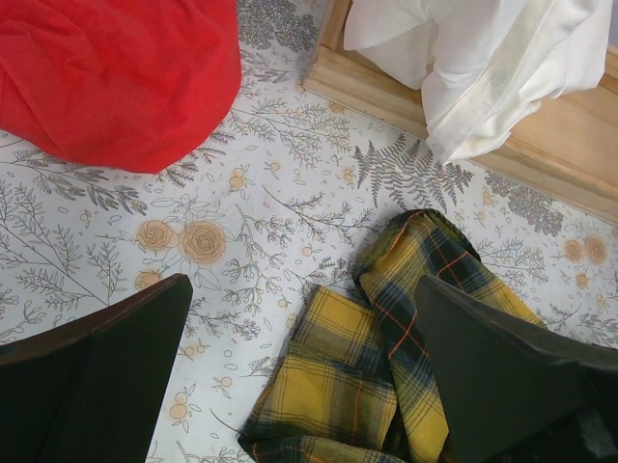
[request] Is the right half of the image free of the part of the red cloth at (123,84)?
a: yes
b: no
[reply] a
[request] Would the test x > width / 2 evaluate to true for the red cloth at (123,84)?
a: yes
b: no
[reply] b
